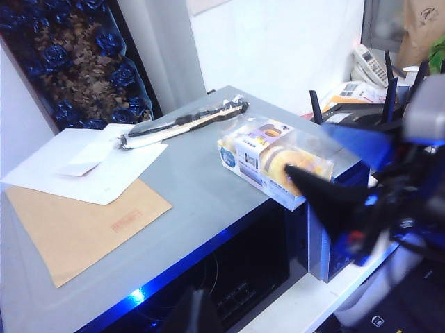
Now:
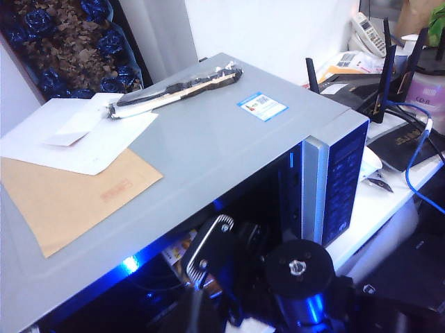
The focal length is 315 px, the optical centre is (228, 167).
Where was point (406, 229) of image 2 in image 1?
[413, 258]
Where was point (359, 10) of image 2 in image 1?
[361, 42]
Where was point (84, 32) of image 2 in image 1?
[98, 66]
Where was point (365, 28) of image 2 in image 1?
[367, 60]
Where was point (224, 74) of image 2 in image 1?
[231, 107]
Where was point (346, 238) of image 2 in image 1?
[353, 268]
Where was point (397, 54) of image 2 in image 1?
[399, 85]
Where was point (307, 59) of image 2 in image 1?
[311, 91]
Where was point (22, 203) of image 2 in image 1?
[35, 232]
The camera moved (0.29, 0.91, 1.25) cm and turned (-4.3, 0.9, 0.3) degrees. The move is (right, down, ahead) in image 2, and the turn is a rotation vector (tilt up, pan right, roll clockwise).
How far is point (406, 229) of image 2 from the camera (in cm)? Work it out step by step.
In image 1: (413, 258)
Lens distortion: small
Without the rotation = (413, 258) rotated by (4.3, -0.9, -0.3) degrees = (404, 231)
Disparity in x = 404 − 406 = -2 px, too small to triangulate
Estimated depth ≈ 83.1 cm
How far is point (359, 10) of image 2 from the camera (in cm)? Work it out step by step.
In image 1: (361, 42)
Lens distortion: small
Without the rotation = (361, 42) rotated by (4.3, -0.9, -0.3) degrees = (359, 14)
Disparity in y = 14 − 10 = 4 px, too small to triangulate
Estimated depth ≈ 99.9 cm
